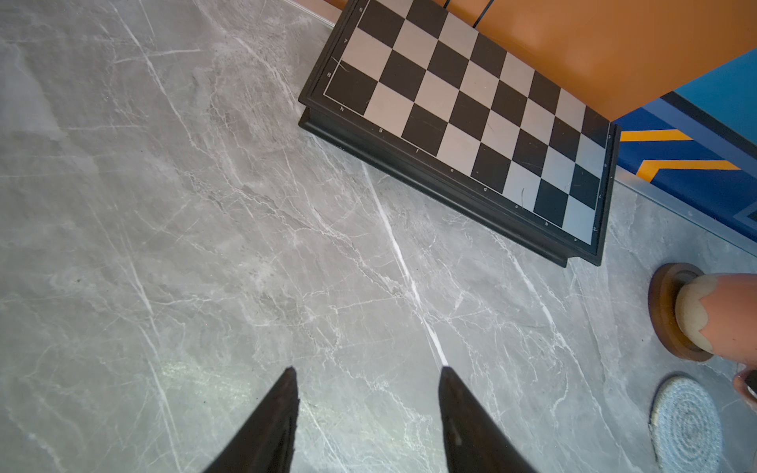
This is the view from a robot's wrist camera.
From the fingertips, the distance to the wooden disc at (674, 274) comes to 0.436 m.
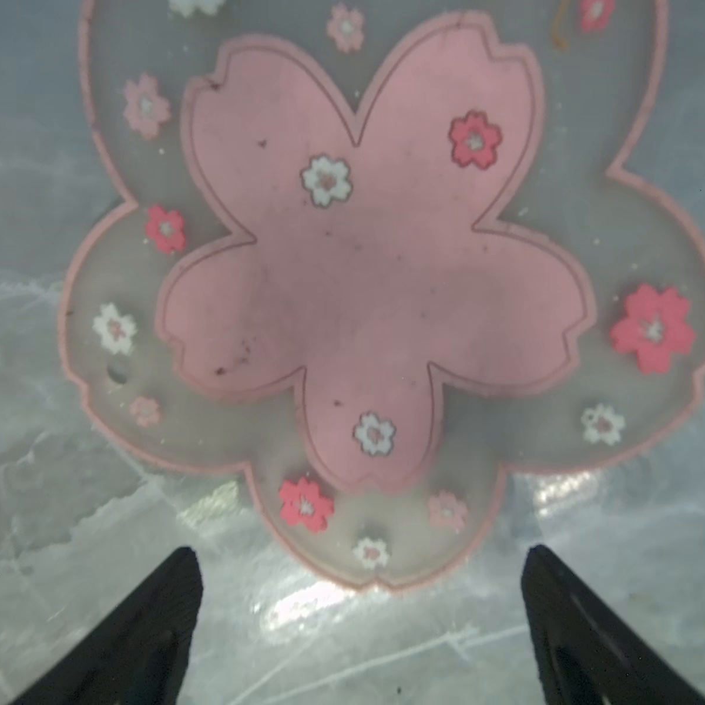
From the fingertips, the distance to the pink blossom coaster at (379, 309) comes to 0.058 m.
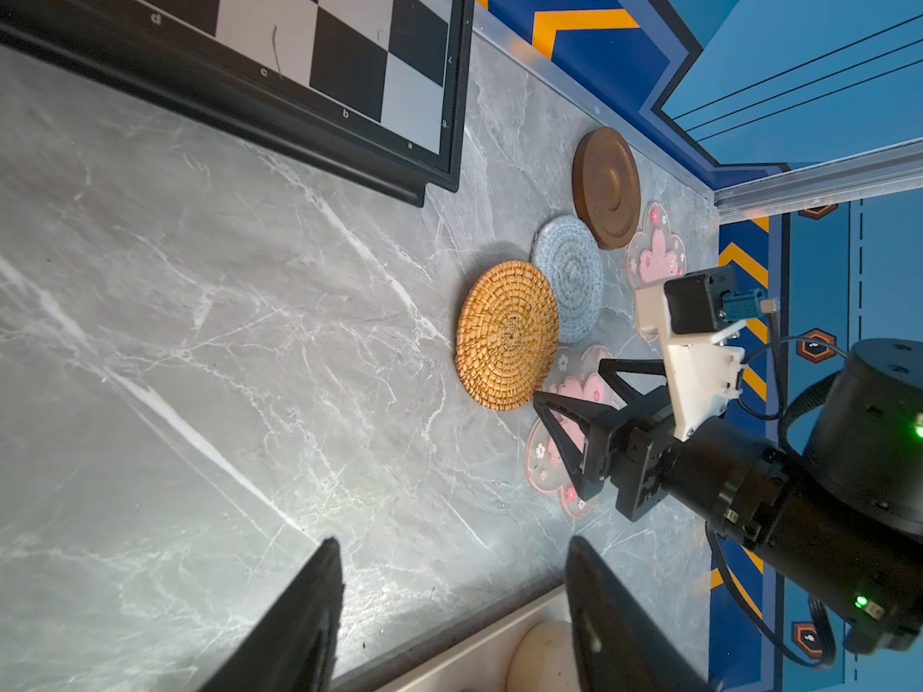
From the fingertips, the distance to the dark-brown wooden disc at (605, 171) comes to 0.381 m.
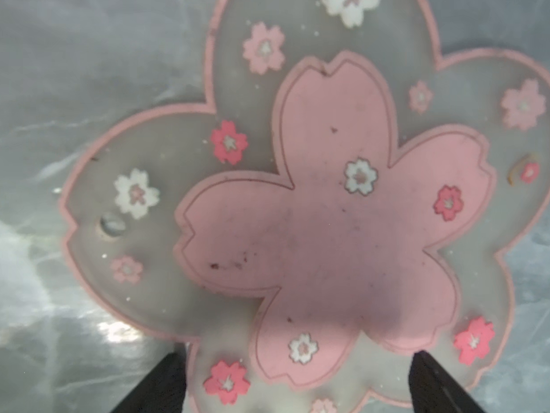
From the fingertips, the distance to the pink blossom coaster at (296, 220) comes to 0.044 m.
